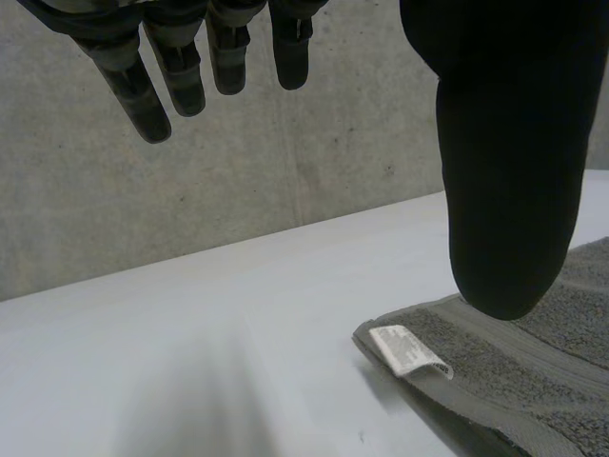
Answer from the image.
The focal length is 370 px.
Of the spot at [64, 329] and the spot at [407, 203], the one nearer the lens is the spot at [64, 329].
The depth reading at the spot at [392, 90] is 0.759 meters.
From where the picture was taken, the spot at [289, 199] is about 0.732 meters away.
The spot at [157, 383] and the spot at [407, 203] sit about 0.608 meters from each other.
